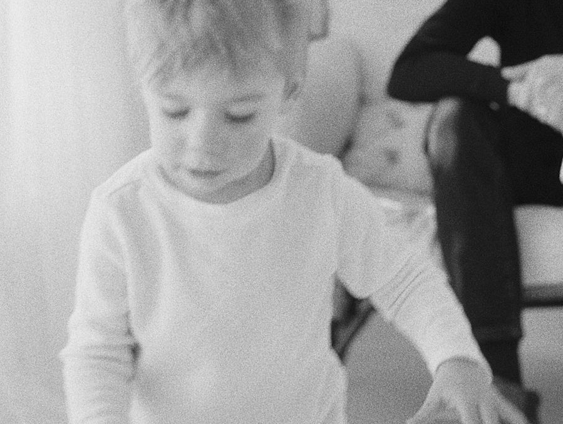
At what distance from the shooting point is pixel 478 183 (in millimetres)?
2342

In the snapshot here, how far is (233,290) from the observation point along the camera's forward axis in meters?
1.35

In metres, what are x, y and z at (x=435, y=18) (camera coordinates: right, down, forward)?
(0.22, -0.28, 2.49)

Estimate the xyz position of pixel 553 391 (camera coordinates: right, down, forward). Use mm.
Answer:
(469, 309, 2916)

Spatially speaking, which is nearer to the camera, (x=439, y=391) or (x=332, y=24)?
(x=439, y=391)

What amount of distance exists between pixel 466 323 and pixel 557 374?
1.72 m

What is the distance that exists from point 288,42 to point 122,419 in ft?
1.02

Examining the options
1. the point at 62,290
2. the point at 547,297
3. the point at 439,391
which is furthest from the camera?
the point at 62,290

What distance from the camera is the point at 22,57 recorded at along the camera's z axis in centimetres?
279

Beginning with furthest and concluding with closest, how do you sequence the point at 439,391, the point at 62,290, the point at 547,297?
the point at 62,290 > the point at 547,297 > the point at 439,391

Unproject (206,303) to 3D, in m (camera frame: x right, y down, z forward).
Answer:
(-0.06, 0.07, 1.35)

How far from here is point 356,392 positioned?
2.93 m

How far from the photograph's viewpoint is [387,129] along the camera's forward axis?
275 cm

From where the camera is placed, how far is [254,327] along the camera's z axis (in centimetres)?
136

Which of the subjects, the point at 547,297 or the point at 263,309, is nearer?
the point at 263,309

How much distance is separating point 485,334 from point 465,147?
259 mm

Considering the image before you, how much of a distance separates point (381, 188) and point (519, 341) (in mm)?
375

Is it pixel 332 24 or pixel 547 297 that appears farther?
pixel 332 24

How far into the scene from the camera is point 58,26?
9.21 ft

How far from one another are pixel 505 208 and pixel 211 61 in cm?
115

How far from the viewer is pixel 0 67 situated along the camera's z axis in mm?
2743

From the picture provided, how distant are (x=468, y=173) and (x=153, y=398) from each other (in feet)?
3.47

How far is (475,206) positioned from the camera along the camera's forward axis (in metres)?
2.34
